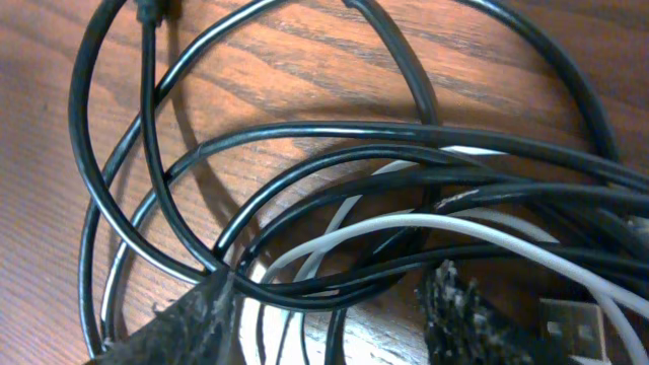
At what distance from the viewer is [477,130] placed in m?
0.090

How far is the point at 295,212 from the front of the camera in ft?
0.333

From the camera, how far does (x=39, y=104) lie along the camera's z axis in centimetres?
15.6

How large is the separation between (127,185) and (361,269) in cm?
10.6

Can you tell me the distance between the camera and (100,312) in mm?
134

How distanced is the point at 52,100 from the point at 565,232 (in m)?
0.209

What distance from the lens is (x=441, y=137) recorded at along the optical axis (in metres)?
0.089

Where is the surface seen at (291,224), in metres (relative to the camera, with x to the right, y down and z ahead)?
(-0.010, 0.015, 0.115)

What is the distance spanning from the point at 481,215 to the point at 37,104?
19.8cm

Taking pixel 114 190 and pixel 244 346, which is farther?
pixel 114 190

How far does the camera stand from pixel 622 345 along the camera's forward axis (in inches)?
3.31

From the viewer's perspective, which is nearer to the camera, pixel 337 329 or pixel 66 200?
pixel 337 329

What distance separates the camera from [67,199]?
149 mm

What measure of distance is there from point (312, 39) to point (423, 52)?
1.49 inches

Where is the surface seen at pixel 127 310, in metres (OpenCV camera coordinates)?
(-0.082, 0.055, 0.137)

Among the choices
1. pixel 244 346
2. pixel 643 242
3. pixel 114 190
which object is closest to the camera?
pixel 643 242

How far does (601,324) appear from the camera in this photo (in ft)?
0.259

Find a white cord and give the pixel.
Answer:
(407, 220)
